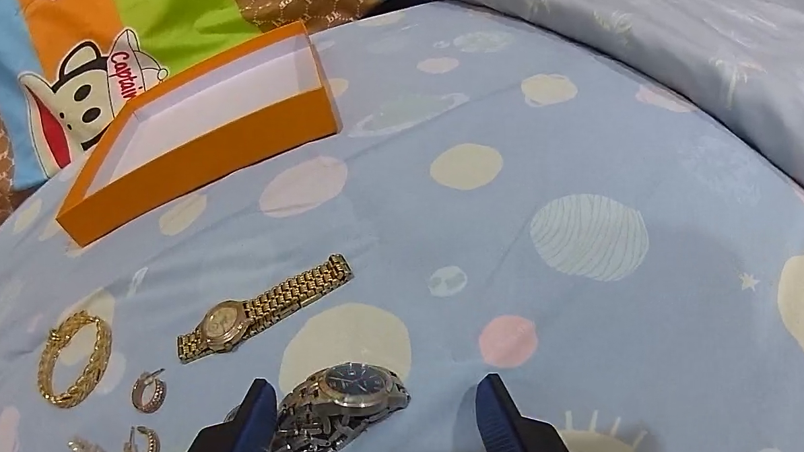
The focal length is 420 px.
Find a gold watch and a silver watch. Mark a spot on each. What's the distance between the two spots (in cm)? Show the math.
Gold watch: pixel (230, 322), depth ≈ 16.0 cm
Silver watch: pixel (335, 404), depth ≈ 12.0 cm
Offset in the image plane ≈ 5.1 cm
Depth offset = 16.0 - 12.0 = 4.0 cm
Straight-line distance = sqrt(offset in the image plane^2 + depth offset^2) = sqrt(5.1^2 + 4.0^2) = 6.5 cm
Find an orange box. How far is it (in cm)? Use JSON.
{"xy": [189, 128], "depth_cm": 31.7}
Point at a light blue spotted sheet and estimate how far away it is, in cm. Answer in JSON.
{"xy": [537, 216], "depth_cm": 15.8}
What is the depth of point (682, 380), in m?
0.10
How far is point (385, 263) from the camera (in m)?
0.16
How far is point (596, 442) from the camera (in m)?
0.10
